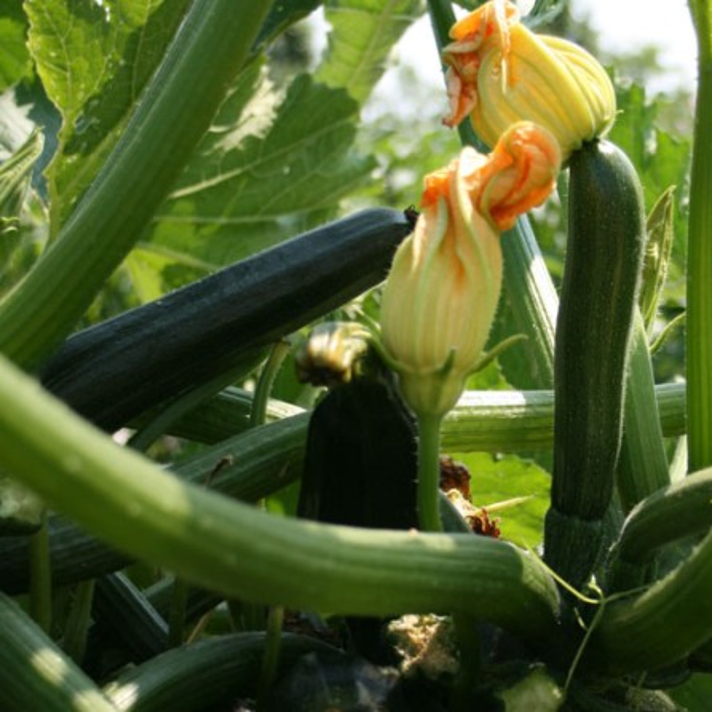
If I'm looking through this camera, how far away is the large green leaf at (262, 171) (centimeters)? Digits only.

145.4

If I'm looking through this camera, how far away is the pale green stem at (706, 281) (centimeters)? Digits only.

101.4

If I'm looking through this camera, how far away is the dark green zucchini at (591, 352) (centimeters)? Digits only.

97.7

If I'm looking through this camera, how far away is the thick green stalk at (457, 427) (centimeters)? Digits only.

108.5

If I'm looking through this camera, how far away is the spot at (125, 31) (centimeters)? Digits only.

108.9

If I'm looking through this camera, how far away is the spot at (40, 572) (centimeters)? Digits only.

94.6

